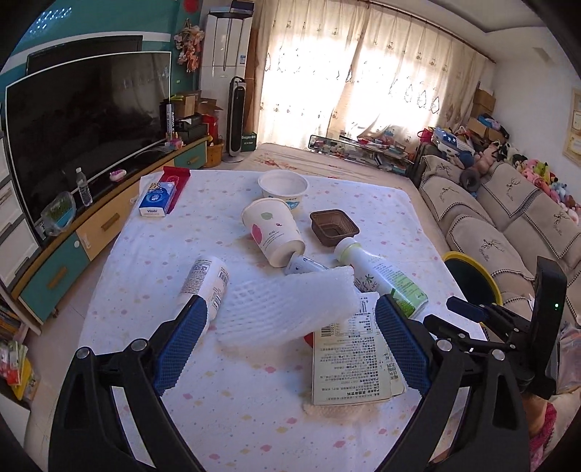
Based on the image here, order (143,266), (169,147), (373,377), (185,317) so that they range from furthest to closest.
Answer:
(169,147), (143,266), (373,377), (185,317)

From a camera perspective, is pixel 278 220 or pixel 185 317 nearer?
pixel 185 317

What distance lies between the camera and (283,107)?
2.44 m

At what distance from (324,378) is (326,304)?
7.2 centimetres

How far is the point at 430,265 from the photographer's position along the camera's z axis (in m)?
0.35

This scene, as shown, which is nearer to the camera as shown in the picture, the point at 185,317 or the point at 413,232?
the point at 185,317

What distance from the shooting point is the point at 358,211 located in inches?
17.72

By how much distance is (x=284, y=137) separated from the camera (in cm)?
267.9

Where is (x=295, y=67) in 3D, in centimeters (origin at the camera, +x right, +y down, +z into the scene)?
(8.3, -206.0, 210.0)

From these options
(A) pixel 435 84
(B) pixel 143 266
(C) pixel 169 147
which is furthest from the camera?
(A) pixel 435 84

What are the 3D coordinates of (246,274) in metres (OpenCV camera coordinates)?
(-0.056, 0.047, 0.290)

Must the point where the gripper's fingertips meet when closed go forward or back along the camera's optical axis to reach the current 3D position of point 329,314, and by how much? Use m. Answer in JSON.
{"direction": "forward", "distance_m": 0.075}

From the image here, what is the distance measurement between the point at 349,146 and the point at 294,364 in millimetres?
2590

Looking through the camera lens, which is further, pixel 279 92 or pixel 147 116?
pixel 279 92

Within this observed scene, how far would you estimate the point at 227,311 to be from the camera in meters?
0.24

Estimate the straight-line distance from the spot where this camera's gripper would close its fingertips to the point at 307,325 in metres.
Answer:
0.09

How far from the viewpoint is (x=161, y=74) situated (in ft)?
4.05

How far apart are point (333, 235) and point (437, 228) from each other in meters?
1.60

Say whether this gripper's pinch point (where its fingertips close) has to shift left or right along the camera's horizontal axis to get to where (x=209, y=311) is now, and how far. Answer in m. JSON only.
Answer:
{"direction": "left", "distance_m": 0.080}

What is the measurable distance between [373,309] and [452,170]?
7.451 ft

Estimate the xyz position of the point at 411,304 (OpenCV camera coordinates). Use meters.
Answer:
(0.140, 0.074, 0.218)

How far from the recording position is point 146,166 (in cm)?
125.2

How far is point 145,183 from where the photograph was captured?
428 millimetres

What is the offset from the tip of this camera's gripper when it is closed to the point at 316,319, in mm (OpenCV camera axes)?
(27, 42, 72)

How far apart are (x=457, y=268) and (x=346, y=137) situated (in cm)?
249.6

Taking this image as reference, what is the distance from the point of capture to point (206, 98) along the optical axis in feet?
6.27

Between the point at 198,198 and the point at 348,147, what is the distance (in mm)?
2377
